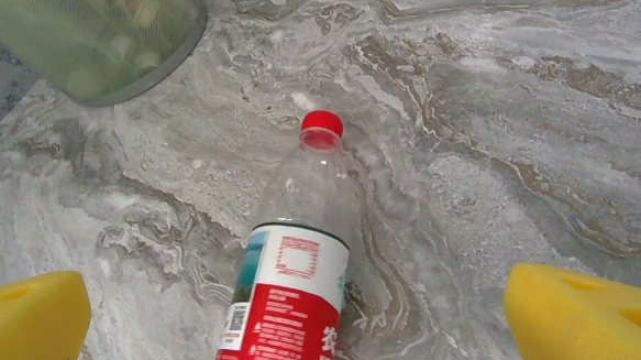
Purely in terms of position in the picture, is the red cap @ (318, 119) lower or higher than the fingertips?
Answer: higher
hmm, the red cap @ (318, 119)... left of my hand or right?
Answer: right
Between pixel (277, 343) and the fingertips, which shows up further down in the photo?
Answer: pixel (277, 343)
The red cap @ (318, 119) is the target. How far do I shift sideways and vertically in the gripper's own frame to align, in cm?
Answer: right: 2 cm / down: 6 cm
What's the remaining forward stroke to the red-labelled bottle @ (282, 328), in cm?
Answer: about 9 cm
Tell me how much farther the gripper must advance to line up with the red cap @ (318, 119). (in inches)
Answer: about 9 in
